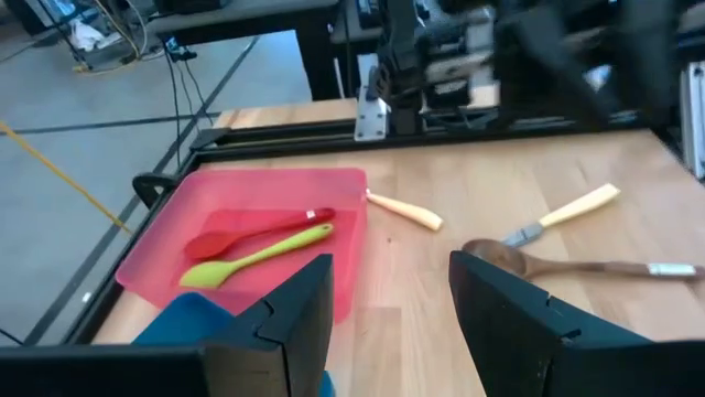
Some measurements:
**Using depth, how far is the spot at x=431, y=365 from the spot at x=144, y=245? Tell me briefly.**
Looks like 34.3 cm.

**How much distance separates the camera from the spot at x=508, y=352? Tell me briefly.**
Depth: 7.3 cm.

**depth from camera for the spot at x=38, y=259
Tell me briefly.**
Roughly 173.5 cm.

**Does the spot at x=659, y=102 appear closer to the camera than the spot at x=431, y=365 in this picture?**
yes

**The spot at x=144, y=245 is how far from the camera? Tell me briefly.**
Estimated at 41.4 cm.

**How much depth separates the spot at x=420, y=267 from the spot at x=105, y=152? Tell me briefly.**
Approximately 203.7 cm.

